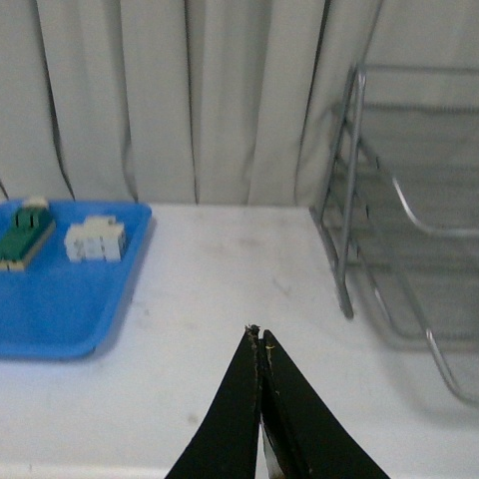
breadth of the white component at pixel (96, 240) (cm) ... 8
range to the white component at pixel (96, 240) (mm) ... 568
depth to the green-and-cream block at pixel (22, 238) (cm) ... 58
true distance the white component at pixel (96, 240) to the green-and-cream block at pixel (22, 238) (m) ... 0.11
